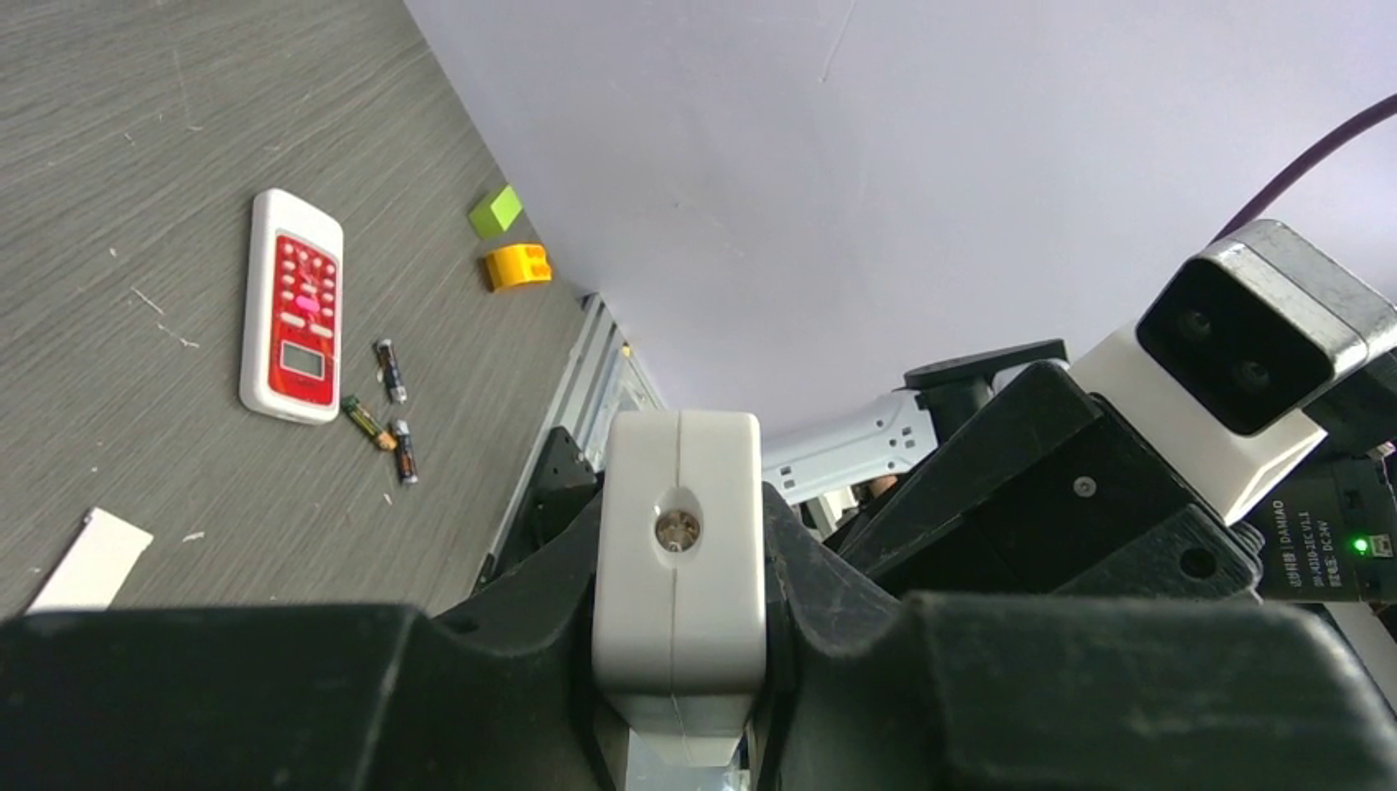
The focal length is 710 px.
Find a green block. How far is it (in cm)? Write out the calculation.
Location: (496, 210)
Edge pixels: (474, 229), (518, 199)
Size in pixels = sqrt((518 - 474)^2 + (229 - 199)^2) = 53 px
Real size ≈ 4.9 cm
Depth = focal length * real size / size in pixels = 710 * 4.9 / 53 = 65.6 cm
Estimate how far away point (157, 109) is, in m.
0.366
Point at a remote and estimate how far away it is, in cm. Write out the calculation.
Location: (289, 388)
Edge pixels: (245, 304), (341, 308)
Size in pixels = sqrt((341 - 245)^2 + (308 - 304)^2) = 96 px
Real size ≈ 5.3 cm
Depth = focal length * real size / size in pixels = 710 * 5.3 / 96 = 39.2 cm
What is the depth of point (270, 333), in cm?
37.9
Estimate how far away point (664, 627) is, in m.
0.079
